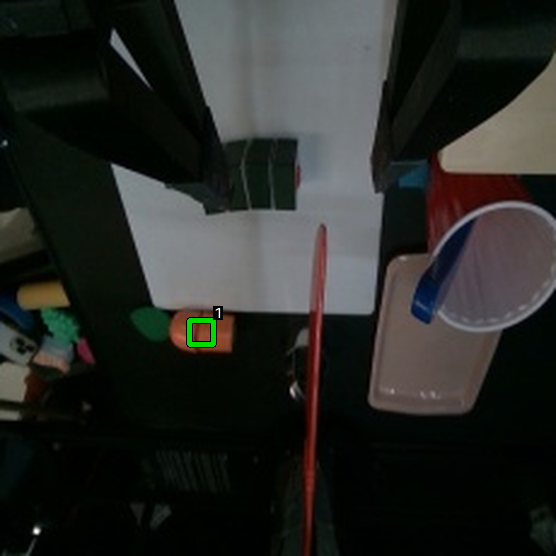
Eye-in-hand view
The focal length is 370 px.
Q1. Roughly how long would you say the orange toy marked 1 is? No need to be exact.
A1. 3 inches

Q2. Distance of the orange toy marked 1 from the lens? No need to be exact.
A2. 18 inches

